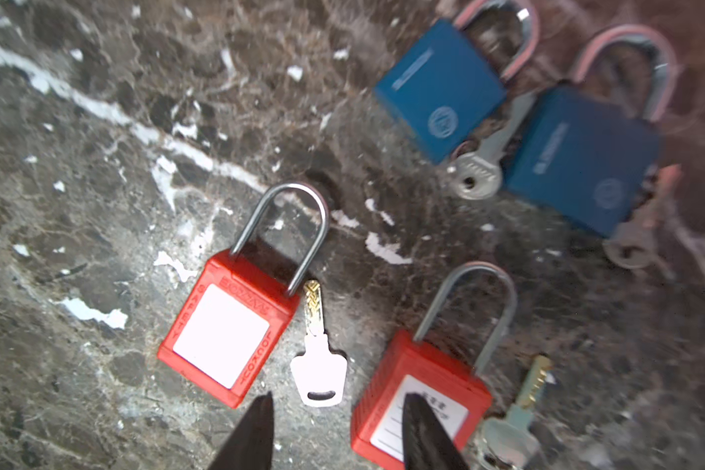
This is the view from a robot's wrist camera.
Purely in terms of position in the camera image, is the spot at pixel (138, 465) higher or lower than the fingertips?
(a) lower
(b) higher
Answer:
(a) lower
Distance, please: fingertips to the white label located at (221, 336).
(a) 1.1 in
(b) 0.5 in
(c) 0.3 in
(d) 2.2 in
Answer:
(d) 2.2 in
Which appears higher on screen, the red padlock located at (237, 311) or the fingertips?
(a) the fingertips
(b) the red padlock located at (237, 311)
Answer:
(b) the red padlock located at (237, 311)
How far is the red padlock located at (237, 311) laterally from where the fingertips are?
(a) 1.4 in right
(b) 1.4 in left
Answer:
(b) 1.4 in left
